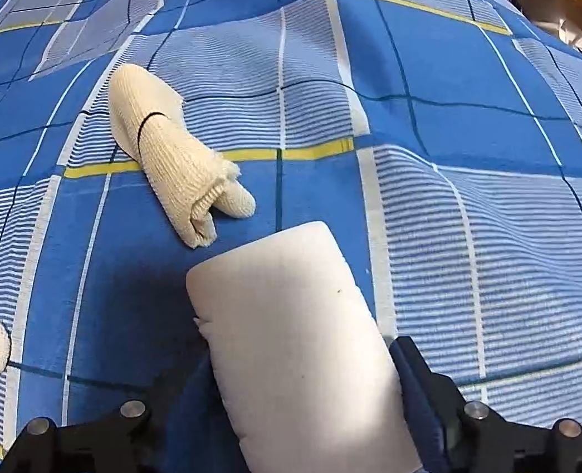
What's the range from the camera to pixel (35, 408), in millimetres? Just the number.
110

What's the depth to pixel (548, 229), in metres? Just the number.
0.141

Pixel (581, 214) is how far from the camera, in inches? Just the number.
5.7

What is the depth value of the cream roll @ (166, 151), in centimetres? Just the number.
12.0

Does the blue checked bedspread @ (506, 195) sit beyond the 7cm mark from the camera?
Yes.

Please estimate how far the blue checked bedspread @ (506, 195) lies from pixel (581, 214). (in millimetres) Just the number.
57

